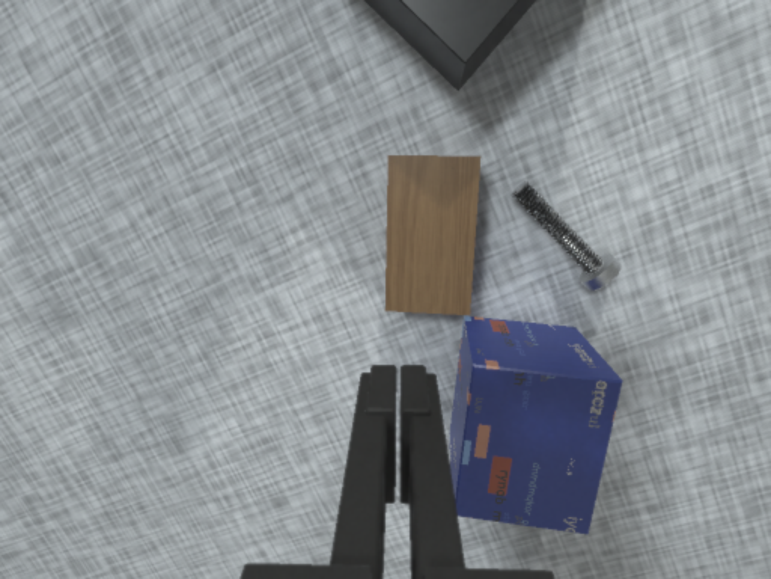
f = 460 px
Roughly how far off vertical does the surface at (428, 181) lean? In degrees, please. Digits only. 90
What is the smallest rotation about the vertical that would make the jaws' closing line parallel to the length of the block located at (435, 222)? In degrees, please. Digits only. 89
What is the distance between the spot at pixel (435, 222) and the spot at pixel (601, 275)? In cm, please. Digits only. 8
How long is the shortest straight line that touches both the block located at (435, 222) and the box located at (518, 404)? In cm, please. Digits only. 1
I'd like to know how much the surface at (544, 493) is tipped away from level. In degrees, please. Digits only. 0
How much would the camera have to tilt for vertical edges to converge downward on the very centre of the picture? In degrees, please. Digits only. 16
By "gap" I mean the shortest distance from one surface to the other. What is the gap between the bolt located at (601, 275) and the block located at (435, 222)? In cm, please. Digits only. 2
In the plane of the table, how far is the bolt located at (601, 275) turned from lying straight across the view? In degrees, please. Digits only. 44
